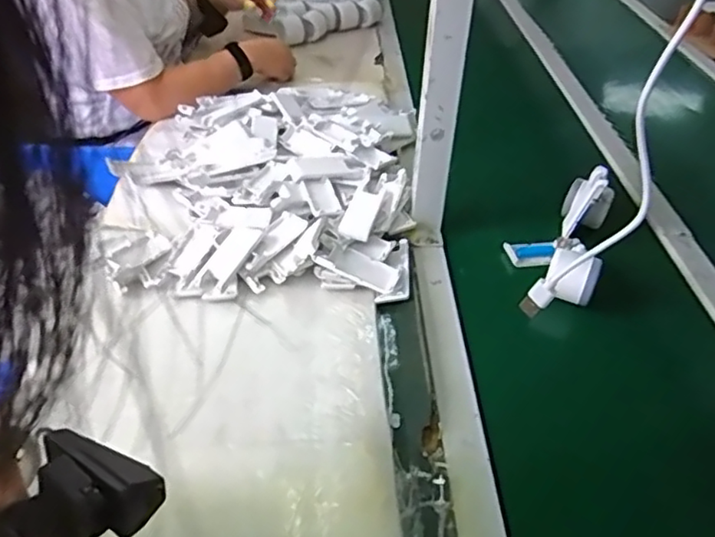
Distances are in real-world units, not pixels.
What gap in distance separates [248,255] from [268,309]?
0.245 ft

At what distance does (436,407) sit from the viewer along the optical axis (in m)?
0.602

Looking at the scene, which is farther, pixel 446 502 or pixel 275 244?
pixel 275 244

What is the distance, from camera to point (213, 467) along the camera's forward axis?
53.0cm

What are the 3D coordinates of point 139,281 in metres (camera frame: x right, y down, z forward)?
(-0.251, 0.015, 0.703)

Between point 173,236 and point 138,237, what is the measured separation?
0.047 m

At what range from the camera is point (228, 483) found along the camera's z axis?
51.9 centimetres

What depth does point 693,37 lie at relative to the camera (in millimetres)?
1491

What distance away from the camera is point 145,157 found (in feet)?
2.947

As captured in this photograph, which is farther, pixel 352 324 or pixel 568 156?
pixel 568 156

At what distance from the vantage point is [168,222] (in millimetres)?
781

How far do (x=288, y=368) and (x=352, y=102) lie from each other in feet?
1.927

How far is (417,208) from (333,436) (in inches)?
14.13

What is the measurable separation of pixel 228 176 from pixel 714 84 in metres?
1.079

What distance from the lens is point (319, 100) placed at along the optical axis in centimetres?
105.7

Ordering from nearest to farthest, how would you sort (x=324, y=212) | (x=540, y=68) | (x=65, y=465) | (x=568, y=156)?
(x=65, y=465) → (x=324, y=212) → (x=568, y=156) → (x=540, y=68)

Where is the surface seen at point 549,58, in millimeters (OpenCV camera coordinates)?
(415, -453, 1317)

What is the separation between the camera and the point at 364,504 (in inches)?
20.11

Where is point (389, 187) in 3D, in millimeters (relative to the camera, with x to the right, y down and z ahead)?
(43, -108, 815)

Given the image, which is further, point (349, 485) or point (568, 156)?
point (568, 156)

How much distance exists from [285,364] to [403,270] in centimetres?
19.1

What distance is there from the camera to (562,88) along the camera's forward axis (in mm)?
1215

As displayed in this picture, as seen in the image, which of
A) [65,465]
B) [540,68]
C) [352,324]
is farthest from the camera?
[540,68]
